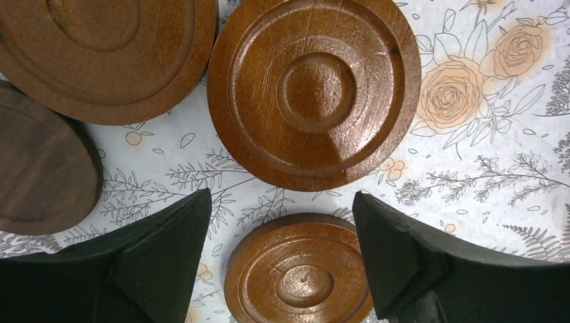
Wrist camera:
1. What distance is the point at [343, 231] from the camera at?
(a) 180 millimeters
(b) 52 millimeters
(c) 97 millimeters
(a) 180 millimeters
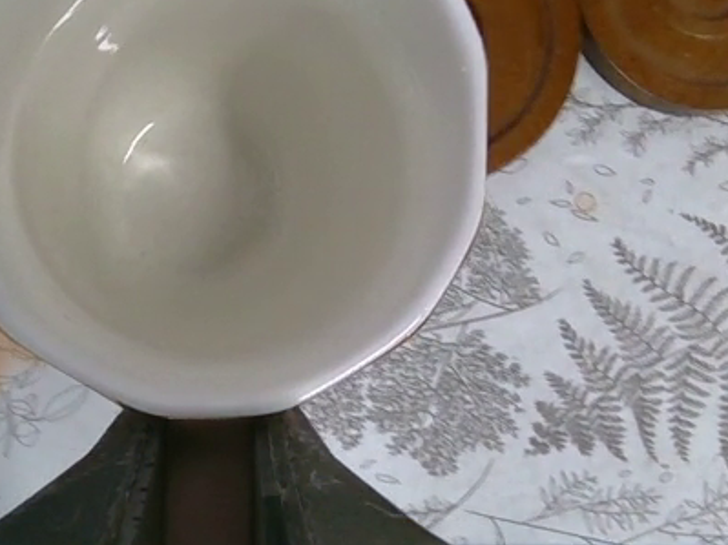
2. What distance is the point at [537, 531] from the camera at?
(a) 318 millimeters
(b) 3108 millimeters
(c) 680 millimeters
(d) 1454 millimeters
(a) 318 millimeters
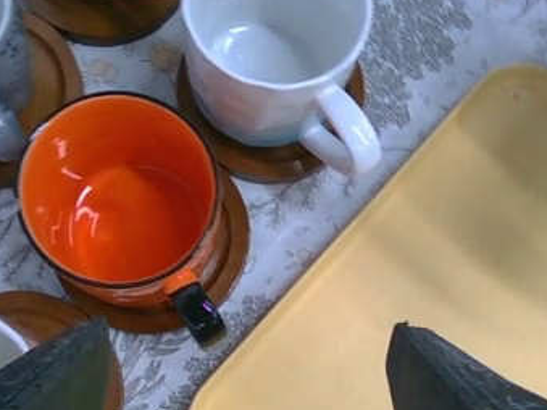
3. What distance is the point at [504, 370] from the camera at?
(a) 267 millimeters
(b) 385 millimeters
(b) 385 millimeters
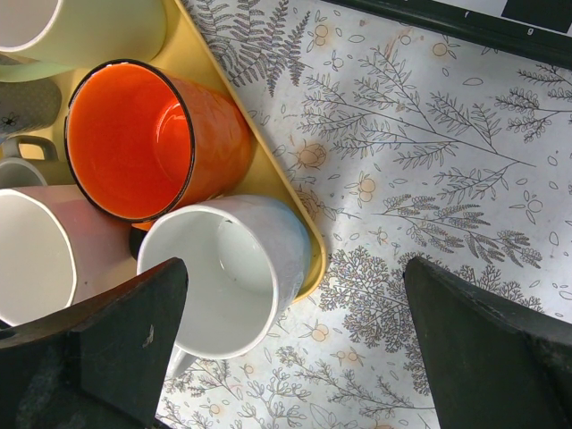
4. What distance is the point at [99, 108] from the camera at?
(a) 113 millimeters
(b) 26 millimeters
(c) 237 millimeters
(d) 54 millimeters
(c) 237 millimeters
